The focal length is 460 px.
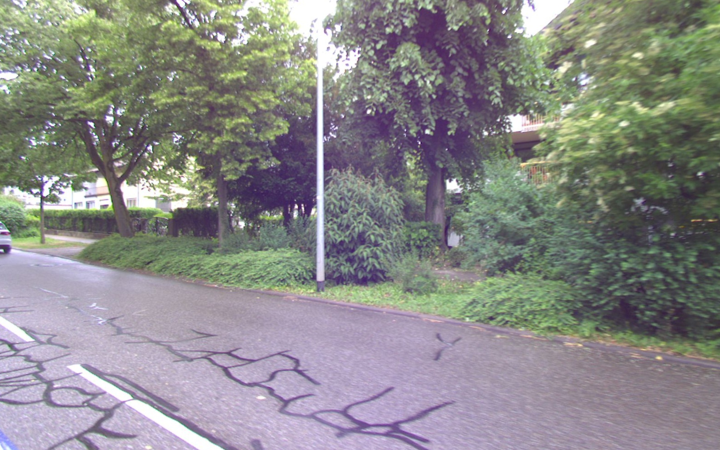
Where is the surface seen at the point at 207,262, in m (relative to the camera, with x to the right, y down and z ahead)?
(-4.16, 0.98, 12.42)

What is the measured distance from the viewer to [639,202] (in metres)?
5.98

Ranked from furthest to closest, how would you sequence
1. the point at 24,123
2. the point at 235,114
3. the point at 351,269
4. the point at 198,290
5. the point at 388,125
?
1. the point at 24,123
2. the point at 388,125
3. the point at 198,290
4. the point at 235,114
5. the point at 351,269

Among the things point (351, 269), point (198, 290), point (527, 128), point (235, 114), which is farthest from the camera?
point (527, 128)

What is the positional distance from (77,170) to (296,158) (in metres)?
12.9

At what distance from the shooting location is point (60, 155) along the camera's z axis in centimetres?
2090

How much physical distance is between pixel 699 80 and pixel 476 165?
9.57 metres

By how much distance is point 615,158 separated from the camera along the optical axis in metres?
5.35

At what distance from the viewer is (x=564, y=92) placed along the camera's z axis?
6.43 metres

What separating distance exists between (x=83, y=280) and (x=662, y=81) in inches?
502

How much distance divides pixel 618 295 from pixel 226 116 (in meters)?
11.1

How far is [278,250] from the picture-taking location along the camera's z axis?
41.8 feet

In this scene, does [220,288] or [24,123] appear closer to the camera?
[220,288]

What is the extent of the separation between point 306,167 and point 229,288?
6.54 meters

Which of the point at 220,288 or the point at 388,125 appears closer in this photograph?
the point at 220,288

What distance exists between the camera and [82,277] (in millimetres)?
12412

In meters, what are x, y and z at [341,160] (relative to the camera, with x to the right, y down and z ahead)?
(-0.69, -2.30, 16.66)

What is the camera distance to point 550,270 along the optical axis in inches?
292

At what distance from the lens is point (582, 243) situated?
21.8 ft

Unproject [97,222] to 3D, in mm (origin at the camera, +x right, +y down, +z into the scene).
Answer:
(-16974, -205, 29304)

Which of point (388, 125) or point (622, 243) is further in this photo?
point (388, 125)

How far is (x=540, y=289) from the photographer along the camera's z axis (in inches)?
274

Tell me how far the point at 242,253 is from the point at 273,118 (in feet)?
12.3
